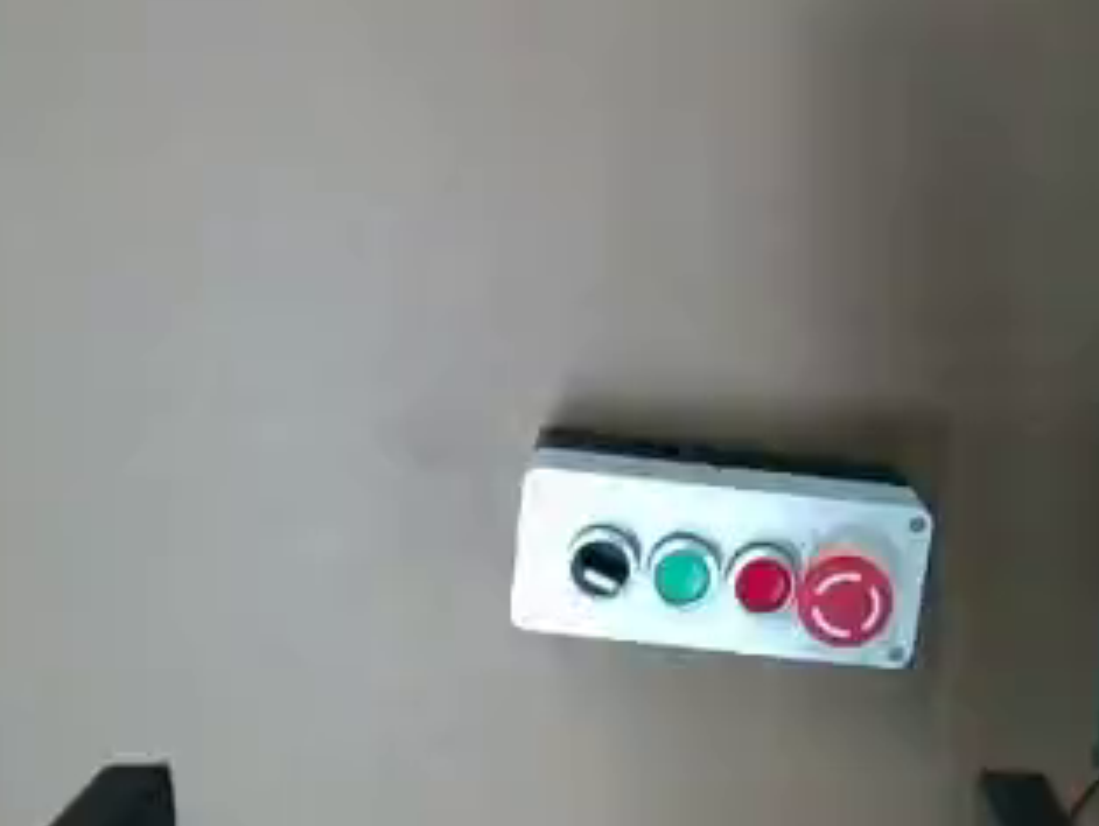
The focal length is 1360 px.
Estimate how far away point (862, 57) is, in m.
0.591
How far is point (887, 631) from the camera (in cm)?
56.2
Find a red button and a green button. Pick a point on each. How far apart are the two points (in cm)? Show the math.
Red button: at (848, 593), depth ≈ 54.7 cm
Green button: at (687, 575), depth ≈ 55.3 cm
Offset across the image ≈ 6.5 cm
Depth offset = 55.3 - 54.7 = 0.6 cm
Distance = √(offset across the image² + depth offset²) = √(6.5² + 0.6²) = 6.5 cm
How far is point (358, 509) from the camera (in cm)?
62.6
